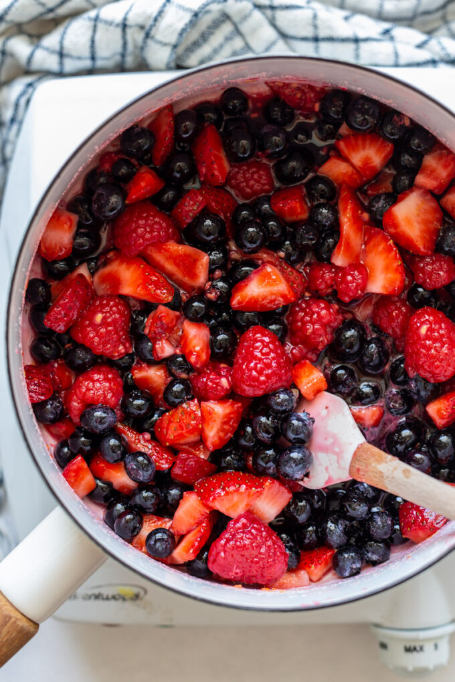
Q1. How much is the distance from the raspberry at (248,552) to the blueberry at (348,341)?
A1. about 8.1 centimetres

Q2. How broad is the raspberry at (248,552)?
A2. about 2.5 centimetres

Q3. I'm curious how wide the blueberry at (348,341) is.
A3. about 1.5 centimetres

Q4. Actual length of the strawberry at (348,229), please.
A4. about 2.7 centimetres

